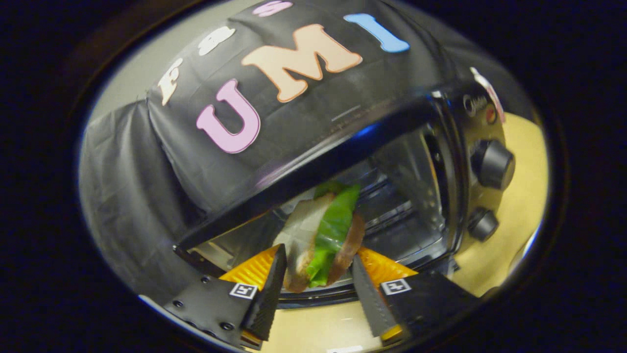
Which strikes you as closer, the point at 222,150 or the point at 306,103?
the point at 306,103

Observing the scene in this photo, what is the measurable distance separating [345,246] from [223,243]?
158mm

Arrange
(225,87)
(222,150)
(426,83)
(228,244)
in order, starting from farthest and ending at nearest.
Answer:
(222,150), (225,87), (426,83), (228,244)

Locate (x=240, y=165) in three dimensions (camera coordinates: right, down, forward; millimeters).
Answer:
(-335, -84, 636)

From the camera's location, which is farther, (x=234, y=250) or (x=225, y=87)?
(x=225, y=87)

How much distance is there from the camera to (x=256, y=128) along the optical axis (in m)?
0.55

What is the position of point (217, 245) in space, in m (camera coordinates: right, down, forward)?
(-0.126, 0.090, 0.158)

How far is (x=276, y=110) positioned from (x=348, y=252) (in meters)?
0.56

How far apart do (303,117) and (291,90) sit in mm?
124

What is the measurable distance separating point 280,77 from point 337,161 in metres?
0.57

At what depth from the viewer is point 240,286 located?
0.211ft

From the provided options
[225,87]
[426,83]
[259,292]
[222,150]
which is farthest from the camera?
[222,150]

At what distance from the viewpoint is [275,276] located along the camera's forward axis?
88 mm

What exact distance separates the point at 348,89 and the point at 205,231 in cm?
57.2

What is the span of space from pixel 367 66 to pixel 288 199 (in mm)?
608

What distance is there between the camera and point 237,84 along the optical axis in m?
0.45

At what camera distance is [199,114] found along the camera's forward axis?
1.731 ft

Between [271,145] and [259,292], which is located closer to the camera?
[259,292]

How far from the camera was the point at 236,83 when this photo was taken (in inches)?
17.68

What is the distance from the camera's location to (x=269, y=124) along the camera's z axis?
53.7 cm

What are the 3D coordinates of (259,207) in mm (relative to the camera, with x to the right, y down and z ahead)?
(-28, 14, 74)

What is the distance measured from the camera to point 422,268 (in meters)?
0.12

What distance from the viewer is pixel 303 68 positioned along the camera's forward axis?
1.359ft
